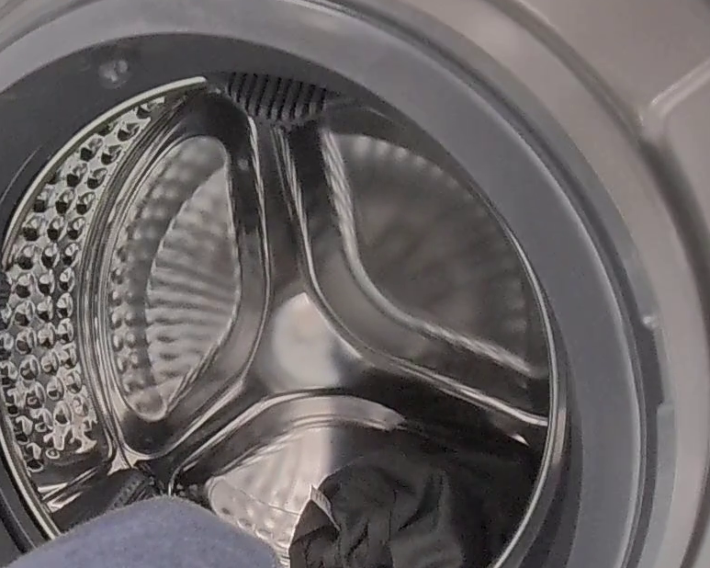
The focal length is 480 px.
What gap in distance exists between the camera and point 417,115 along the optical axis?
0.366 ft

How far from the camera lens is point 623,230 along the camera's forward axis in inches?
4.24

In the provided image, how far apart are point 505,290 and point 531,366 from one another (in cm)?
6.4

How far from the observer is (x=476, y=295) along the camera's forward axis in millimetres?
405

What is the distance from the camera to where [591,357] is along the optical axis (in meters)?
0.109

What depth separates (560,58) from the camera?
4.34 inches

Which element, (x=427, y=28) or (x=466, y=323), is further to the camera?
(x=466, y=323)

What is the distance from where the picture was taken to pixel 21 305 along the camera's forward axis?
0.377m

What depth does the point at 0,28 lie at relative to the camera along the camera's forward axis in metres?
0.131

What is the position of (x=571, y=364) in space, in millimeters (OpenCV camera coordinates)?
(50, 16, 109)

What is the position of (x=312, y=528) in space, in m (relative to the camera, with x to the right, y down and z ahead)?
(-0.023, 0.167, 0.303)

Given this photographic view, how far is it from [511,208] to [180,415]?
42.1 cm

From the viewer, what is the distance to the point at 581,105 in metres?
0.110

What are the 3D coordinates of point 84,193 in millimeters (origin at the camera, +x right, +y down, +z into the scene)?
(-250, -99, 415)

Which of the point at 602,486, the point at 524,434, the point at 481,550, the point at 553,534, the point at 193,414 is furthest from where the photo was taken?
the point at 193,414

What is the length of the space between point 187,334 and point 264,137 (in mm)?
197

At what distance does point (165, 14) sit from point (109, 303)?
413mm

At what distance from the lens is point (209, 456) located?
17.33 inches

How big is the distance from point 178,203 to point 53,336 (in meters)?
0.186

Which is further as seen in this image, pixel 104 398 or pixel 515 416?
pixel 104 398

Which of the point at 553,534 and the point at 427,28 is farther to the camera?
the point at 553,534

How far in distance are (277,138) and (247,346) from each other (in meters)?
0.186

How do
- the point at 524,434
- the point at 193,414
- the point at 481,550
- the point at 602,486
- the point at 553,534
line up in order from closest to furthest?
the point at 602,486, the point at 553,534, the point at 481,550, the point at 524,434, the point at 193,414
